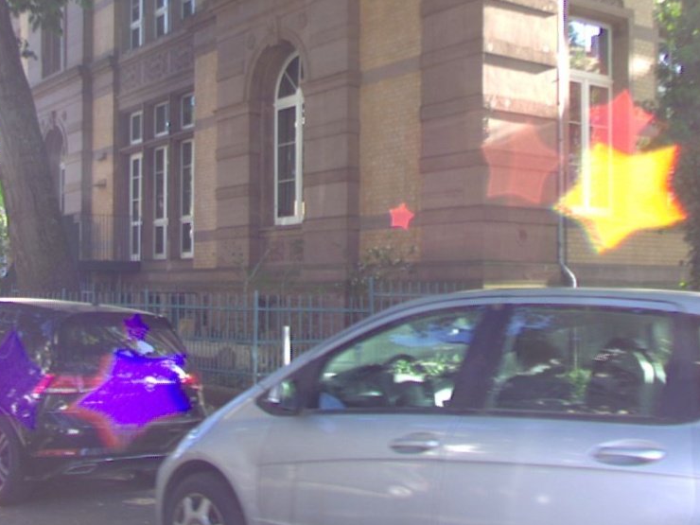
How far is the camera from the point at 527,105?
13.4 metres

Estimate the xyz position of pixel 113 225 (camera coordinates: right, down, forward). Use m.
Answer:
(-5.66, -0.85, 22.18)

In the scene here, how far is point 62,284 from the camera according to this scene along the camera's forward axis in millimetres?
14522

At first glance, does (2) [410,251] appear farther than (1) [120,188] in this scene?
No

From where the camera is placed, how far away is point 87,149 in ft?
75.9

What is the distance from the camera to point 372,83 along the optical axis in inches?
580

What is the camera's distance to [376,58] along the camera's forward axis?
1475 cm

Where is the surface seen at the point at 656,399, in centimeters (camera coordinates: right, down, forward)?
(130, 57, 421)

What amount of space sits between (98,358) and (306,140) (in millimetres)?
9621

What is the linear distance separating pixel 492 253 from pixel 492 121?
171 centimetres

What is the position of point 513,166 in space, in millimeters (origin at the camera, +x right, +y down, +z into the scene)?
(2200, -1277, 13140)

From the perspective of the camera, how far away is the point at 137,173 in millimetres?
22423

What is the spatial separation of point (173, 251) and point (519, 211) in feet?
30.4

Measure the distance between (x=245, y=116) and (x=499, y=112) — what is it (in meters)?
5.75

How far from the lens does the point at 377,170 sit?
14649 millimetres

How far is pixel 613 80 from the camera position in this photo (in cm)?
1518

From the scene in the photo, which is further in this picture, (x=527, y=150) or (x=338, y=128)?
(x=338, y=128)

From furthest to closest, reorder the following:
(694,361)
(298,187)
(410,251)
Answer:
(298,187) → (410,251) → (694,361)

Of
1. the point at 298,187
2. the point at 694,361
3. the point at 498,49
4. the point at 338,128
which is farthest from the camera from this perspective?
the point at 298,187

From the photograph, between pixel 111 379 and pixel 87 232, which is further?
pixel 87 232

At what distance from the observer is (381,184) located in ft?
47.7

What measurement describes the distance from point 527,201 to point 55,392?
8474 millimetres

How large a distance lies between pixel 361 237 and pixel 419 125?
2.01 metres
